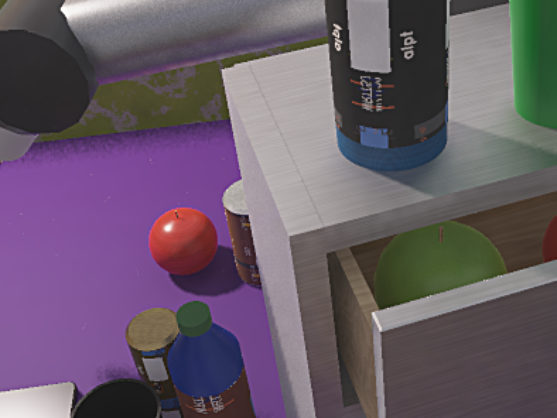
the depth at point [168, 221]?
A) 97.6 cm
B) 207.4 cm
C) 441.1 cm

A)

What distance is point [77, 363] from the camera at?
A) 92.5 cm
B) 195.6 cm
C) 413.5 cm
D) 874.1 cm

A)

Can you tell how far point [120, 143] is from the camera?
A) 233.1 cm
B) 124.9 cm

B)

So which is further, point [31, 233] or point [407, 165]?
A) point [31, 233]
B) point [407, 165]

A)

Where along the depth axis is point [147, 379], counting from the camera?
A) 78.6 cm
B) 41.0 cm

A)

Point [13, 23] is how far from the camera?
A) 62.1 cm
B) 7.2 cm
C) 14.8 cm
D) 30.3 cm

A)

